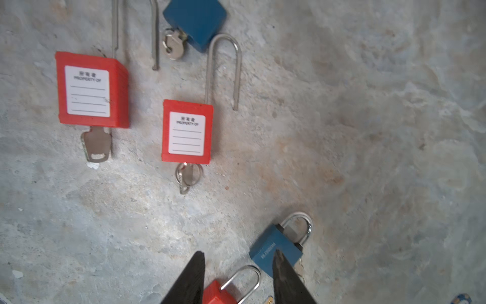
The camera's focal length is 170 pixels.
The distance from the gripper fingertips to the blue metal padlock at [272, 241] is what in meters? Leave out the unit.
0.087
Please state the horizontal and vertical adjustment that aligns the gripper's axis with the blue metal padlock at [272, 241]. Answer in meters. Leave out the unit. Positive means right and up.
(0.040, -0.052)
